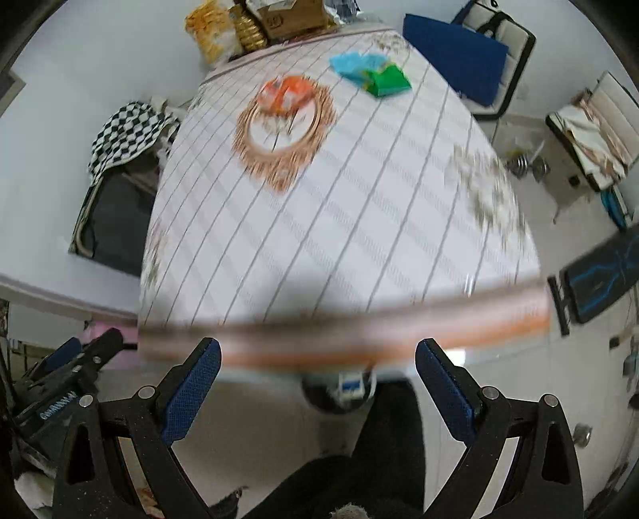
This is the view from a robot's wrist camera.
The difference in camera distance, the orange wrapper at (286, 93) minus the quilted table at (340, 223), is 3 in.
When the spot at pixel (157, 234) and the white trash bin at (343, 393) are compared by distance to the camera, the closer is the spot at pixel (157, 234).
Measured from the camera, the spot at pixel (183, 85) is 32 in away.
